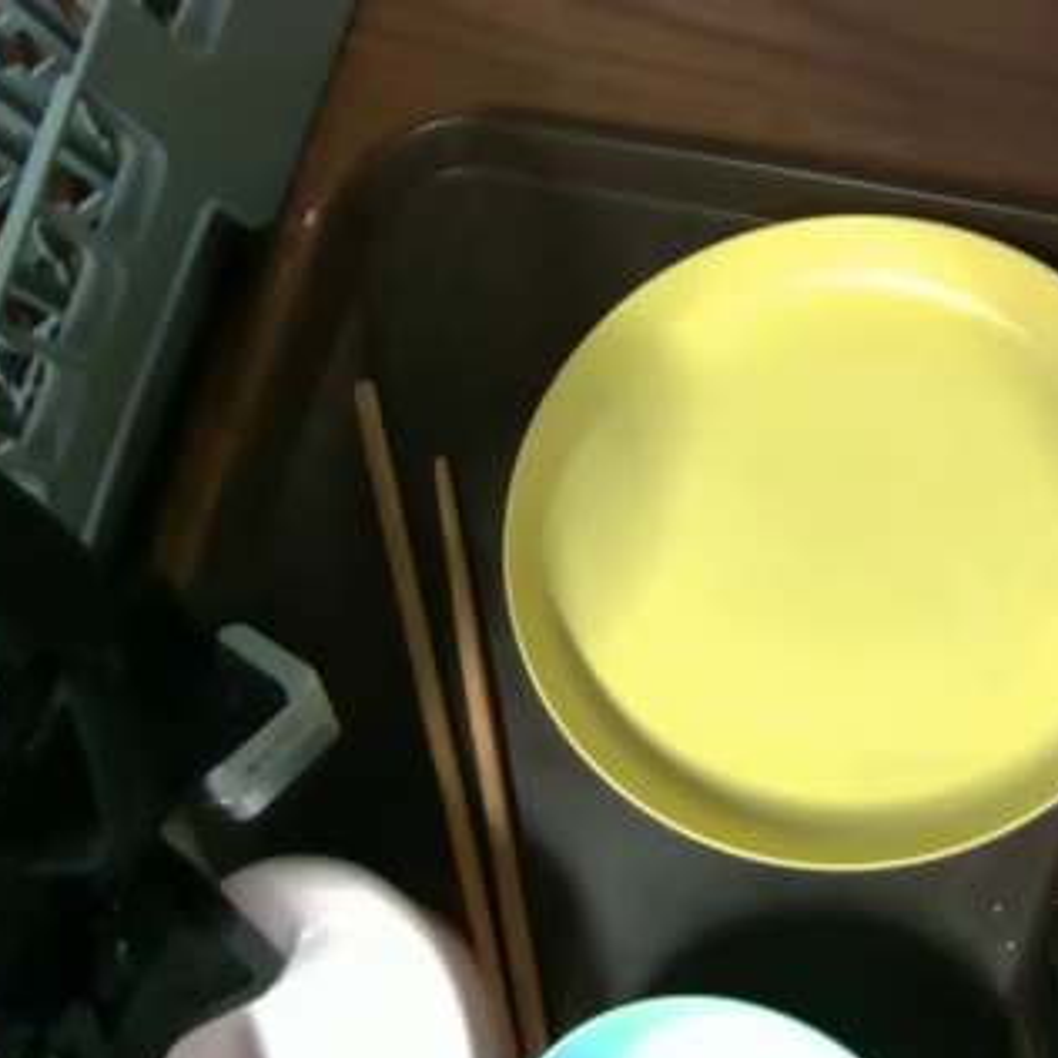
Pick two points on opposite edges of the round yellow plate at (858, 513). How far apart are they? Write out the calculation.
True size ≈ 18.4 cm
Edge pixels: (853, 219), (853, 865)
Size in the image = 865 - 219 = 646 px
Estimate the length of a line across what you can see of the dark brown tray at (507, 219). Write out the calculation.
True size ≈ 27.4 cm
Edge pixels: (549, 1018), (859, 179)
Size in the image = √((859 - 549)² + (1018 - 179)²) = 894 px
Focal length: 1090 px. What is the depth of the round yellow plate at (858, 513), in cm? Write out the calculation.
Depth = focal length × true size / size in the image = 1090 × 18.4 / 646 = 31.0 cm
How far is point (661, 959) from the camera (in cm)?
31.9
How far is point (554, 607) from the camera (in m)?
0.34
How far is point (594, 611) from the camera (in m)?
0.34
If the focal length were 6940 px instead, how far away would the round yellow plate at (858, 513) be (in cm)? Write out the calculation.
Depth = focal length × true size / size in the image = 6940 × 18.4 / 646 = 197.7 cm
